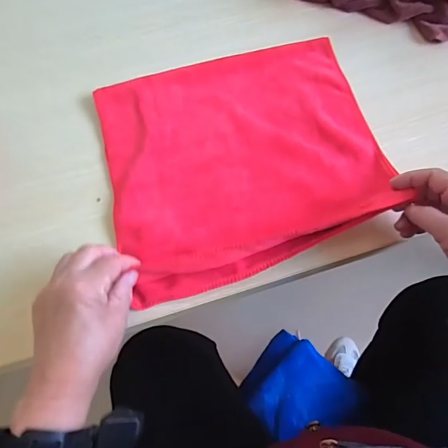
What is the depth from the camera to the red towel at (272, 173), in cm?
45.9
